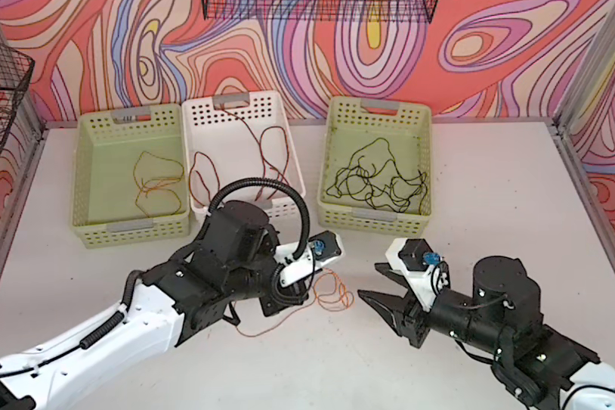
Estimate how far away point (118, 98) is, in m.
1.222
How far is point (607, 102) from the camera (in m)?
1.143
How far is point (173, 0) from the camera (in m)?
1.056
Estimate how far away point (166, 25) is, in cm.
109.4
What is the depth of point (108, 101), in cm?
123.4
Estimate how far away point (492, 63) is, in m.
1.184
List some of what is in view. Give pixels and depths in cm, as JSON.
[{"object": "orange cable", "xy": [160, 189], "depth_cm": 109.7}]
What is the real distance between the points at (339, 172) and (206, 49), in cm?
37.3
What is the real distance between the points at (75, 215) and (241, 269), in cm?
44.1
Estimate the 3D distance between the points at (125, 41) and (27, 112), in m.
0.284
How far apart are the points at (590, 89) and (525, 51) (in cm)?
17.6
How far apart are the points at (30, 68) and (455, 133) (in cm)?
87.8
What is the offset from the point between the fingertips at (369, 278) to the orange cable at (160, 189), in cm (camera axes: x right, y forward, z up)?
-36.1, 31.5, 11.9
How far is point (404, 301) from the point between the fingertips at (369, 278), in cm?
8.9
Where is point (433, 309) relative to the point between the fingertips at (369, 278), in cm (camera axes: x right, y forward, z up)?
6.6, -8.7, -2.2
